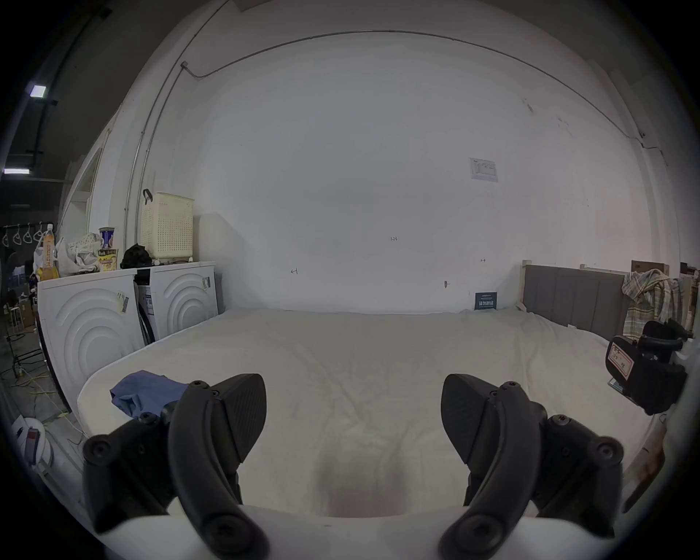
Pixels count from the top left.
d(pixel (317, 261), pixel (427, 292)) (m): 0.72
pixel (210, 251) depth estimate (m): 1.42
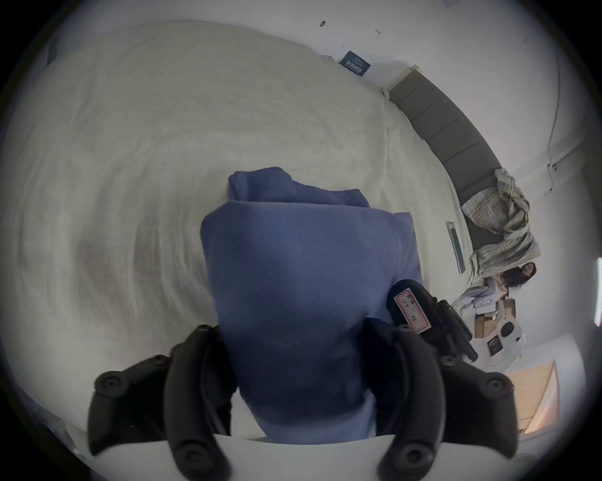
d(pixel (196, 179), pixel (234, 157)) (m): 0.04
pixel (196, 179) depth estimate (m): 0.11
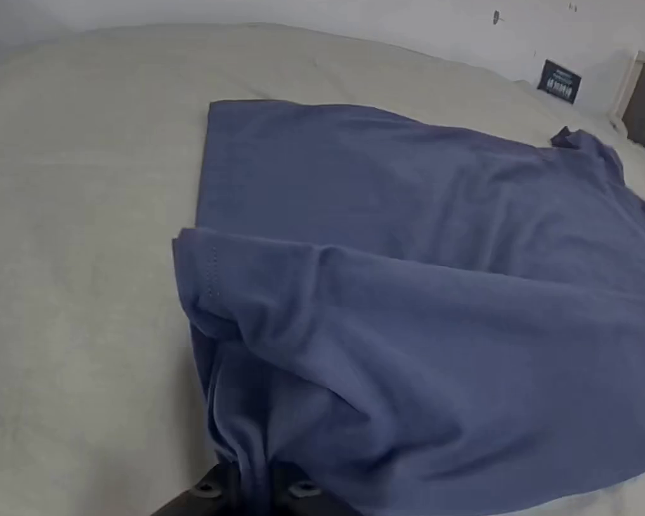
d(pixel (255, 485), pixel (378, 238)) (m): 0.15
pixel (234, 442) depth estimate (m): 0.10
